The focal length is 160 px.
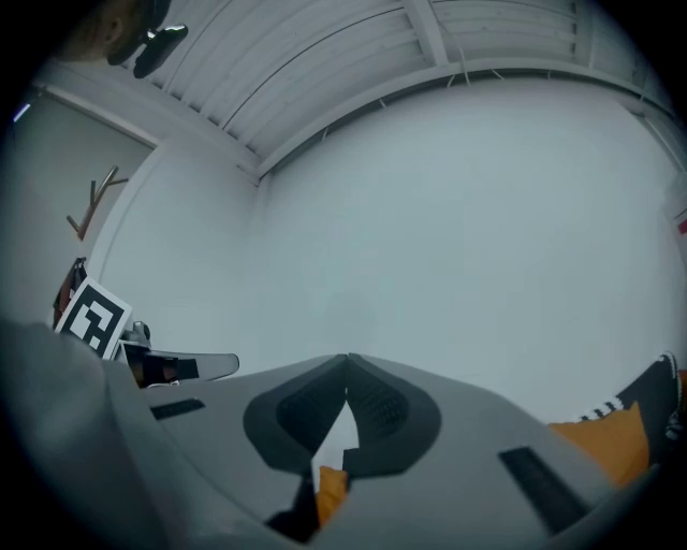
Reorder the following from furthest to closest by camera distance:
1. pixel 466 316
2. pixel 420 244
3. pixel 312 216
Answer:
pixel 312 216, pixel 420 244, pixel 466 316

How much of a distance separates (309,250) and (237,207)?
3.488 ft

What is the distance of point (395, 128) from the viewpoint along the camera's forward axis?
81.4 cm

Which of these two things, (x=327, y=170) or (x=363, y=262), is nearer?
(x=363, y=262)

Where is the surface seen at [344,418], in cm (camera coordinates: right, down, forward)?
(-0.5, 58.8, 53.8)

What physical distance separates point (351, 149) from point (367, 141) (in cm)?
12.6

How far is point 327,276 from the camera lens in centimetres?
77.4

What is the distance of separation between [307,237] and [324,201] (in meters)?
0.255

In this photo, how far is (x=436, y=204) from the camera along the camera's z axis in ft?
1.905

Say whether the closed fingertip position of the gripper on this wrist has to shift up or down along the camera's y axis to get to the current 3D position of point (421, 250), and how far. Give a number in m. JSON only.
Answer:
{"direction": "up", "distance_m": 0.145}

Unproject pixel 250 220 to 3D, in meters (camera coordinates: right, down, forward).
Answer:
(-0.915, -0.528, 1.393)

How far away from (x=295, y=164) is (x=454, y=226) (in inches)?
58.75

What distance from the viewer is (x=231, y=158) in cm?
131.7

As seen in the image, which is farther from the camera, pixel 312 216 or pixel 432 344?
pixel 312 216

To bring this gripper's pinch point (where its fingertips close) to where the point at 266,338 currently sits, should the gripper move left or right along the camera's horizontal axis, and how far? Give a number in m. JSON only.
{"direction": "left", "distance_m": 0.472}

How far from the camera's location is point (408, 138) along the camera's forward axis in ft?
2.432

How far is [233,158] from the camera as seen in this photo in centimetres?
132.7

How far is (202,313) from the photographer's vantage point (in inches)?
34.05

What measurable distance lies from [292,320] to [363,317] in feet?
1.343

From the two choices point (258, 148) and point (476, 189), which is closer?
point (476, 189)

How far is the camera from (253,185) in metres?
1.546

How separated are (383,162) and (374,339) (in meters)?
0.901

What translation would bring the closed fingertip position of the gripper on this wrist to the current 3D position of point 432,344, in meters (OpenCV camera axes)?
(0.294, 0.176, 0.369)

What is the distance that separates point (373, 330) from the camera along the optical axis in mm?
596

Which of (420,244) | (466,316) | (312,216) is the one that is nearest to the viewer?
(466,316)

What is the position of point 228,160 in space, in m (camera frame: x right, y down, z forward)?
(-1.266, -1.239, 1.302)

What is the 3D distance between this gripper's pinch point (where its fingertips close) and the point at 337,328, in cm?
59.7
